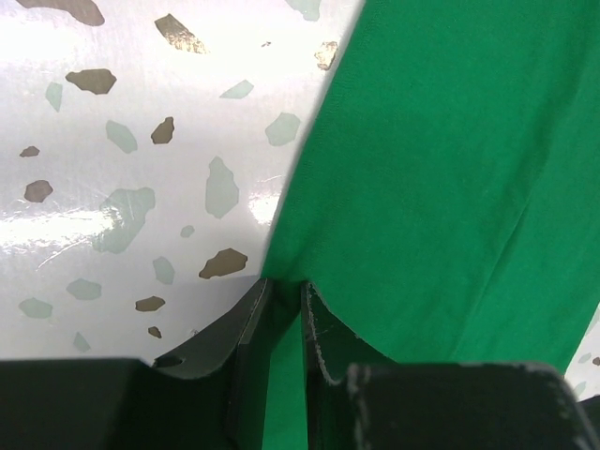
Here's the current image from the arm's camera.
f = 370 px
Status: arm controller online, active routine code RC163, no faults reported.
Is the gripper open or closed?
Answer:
The gripper is nearly closed, with its fingertips close together.
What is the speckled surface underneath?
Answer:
The speckled surface is under the green cloth.
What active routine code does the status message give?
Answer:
RC163
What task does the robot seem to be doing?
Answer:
Handling or folding fabric
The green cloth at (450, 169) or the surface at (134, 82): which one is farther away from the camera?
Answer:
the green cloth at (450, 169)
